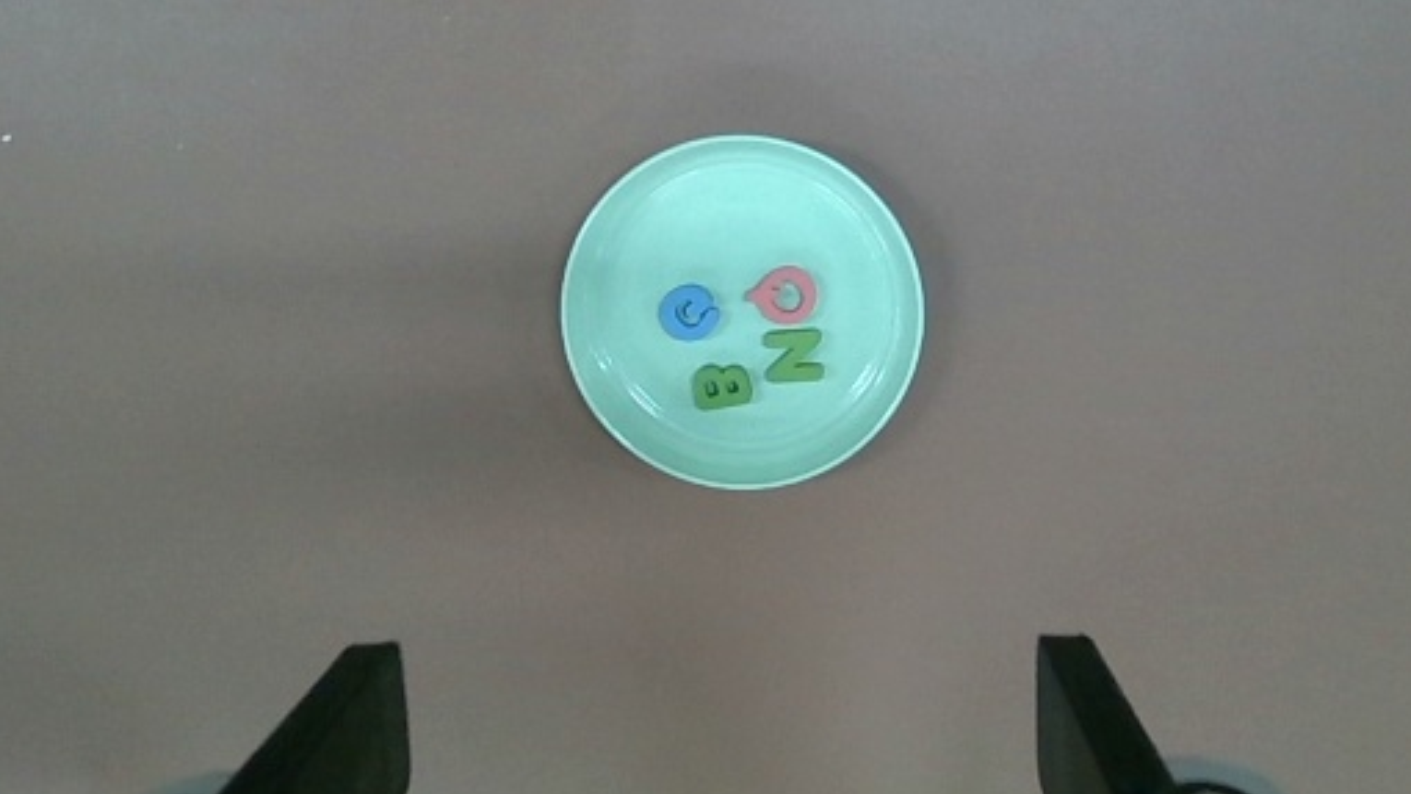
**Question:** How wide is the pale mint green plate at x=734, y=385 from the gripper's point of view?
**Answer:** Approximately 19.8 centimeters.

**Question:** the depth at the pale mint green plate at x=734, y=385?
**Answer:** Approximately 61.0 centimeters.

